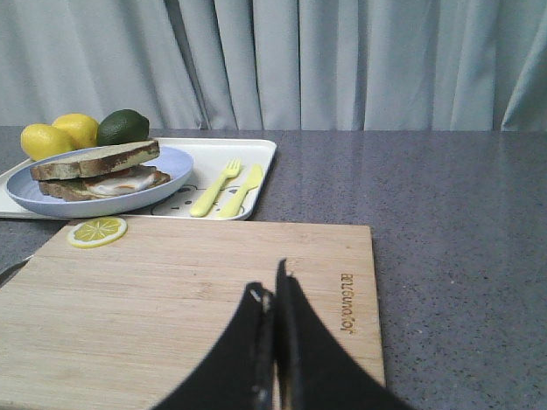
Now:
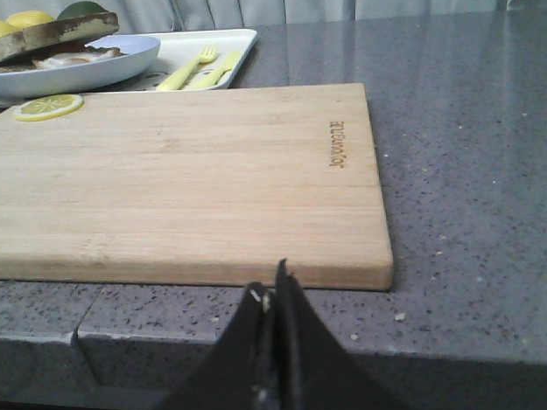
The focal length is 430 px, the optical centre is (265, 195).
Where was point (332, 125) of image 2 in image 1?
[342, 278]
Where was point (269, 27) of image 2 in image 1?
[286, 133]
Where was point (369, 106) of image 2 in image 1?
[374, 249]
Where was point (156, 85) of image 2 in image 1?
[188, 203]
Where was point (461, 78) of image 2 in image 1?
[456, 218]
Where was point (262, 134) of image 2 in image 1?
hidden
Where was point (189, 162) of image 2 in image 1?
[222, 313]
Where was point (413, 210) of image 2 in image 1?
[409, 378]
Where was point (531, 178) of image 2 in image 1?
[509, 350]
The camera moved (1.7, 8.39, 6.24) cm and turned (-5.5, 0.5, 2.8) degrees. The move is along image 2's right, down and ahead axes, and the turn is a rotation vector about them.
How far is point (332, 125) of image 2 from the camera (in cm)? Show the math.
Match in image 1: (342, 278)
Lens distortion: small
Corrected for the turn = (342, 278) rotated by (5.5, -0.5, -2.8) degrees = (340, 232)
Disparity in y = 232 - 125 = 107 px
Pixels from centre = 232 - 195 = 37 px
Depth = (focal length * move down - pixels from centre * move ahead) / disparity = (430 * 8.39 - 37 * 6.24) / 107 = (3607.7 - 230.88) / 107 = 3376.82 / 107 = 31.6 cm
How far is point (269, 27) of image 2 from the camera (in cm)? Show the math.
Match in image 1: (286, 133)
Lens distortion: small
Corrected for the turn = (286, 133) rotated by (5.5, -0.5, -2.8) degrees = (278, 89)
Disparity in y = 89 - 27 = 62 px
Pixels from centre = 89 - 195 = -106 px
Depth = (focal length * move down - pixels from centre * move ahead) / disparity = (430 * 8.39 - (-106) * 6.24) / 62 = (3607.7 - (-661.44)) / 62 = 4269.14 / 62 = 68.9 cm
